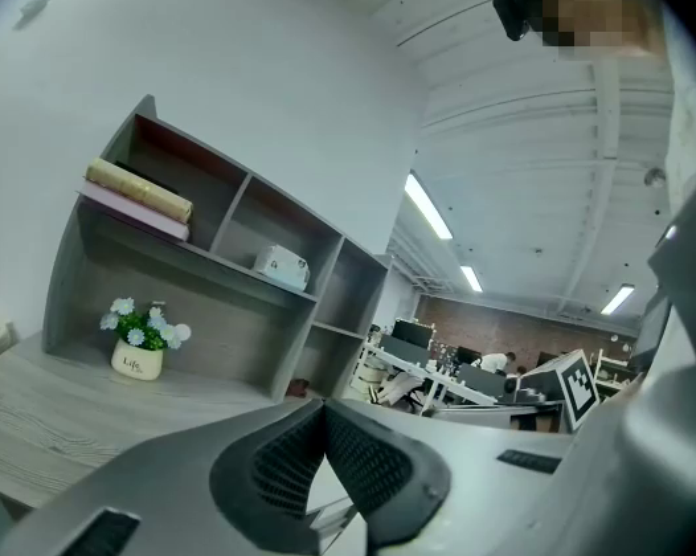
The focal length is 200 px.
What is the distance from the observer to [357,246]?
2.147ft

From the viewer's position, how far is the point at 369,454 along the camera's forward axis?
0.196 feet

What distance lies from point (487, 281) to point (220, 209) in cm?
522.7

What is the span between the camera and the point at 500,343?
4515 millimetres

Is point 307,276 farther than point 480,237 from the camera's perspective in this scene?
No

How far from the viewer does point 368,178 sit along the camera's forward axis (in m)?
0.856

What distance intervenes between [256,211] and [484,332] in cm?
609.1

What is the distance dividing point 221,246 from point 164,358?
13.99 inches

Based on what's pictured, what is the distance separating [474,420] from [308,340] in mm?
631

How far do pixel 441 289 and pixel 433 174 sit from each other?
3.602 metres

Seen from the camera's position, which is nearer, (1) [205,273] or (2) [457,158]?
(1) [205,273]

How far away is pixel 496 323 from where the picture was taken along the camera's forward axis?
15.450 ft

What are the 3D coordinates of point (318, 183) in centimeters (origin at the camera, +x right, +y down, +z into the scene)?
(-10.2, -34.4, 68.6)

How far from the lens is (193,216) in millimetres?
430

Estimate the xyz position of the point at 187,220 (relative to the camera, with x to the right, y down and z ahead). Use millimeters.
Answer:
(-318, -124, 323)

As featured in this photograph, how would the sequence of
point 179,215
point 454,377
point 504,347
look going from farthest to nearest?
point 504,347 → point 454,377 → point 179,215

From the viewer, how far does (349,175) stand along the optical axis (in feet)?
2.565

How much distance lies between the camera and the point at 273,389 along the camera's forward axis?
1.797 feet

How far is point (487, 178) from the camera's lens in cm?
186.3

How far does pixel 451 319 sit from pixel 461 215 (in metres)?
3.770

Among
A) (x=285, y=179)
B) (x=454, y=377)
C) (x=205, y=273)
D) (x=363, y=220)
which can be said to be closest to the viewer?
(x=205, y=273)

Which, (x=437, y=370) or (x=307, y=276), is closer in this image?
(x=307, y=276)

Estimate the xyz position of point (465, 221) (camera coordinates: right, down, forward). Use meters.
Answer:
(1.731, -0.846, 2.747)
